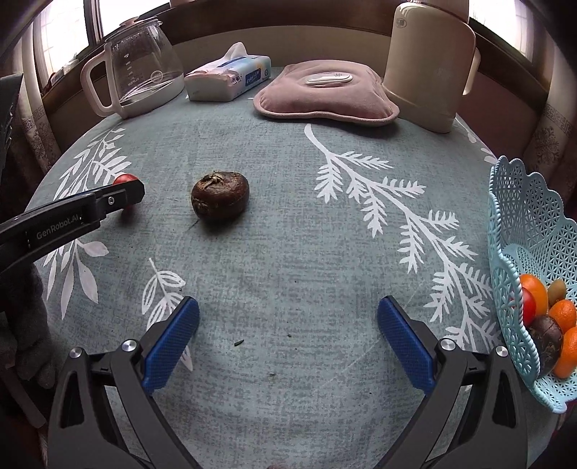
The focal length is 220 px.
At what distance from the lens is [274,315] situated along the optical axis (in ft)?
0.364

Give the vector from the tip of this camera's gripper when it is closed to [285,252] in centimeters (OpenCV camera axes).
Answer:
(-0.2, -2.7, 0.2)

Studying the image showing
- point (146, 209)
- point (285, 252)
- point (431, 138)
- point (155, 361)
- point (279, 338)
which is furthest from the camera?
point (431, 138)

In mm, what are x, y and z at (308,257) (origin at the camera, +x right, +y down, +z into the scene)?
(13, 12, 129)

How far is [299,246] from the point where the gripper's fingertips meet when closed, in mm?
31

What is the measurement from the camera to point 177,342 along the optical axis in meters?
0.083

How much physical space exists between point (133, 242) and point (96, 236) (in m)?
0.054

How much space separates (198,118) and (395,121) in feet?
0.797

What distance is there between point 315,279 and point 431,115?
275 mm

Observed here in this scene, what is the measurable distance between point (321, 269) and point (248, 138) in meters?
0.148

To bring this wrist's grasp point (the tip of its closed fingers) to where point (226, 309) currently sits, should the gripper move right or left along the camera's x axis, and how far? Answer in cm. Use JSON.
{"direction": "left", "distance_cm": 3.3}

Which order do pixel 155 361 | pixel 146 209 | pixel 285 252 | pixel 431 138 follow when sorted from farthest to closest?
pixel 431 138
pixel 146 209
pixel 285 252
pixel 155 361

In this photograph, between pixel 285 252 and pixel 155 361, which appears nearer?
pixel 155 361

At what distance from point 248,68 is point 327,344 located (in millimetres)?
360

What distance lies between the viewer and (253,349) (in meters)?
0.101

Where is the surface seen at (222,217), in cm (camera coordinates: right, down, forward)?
(-4.1, -1.3, 13.9)

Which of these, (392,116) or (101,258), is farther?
(392,116)

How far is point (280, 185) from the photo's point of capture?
6.40 inches

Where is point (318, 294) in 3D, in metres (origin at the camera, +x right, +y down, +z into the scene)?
(0.018, 0.031, 0.117)

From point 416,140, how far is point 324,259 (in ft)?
0.619

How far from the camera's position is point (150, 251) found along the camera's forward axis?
0.136 meters

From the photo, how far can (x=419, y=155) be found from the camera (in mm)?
187

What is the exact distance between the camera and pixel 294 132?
0.201 meters

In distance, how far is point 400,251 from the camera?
12.8cm

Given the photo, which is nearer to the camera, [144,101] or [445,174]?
[445,174]

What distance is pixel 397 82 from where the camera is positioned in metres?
0.219

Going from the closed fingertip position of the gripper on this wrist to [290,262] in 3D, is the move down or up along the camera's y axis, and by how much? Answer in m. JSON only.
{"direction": "up", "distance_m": 0.021}
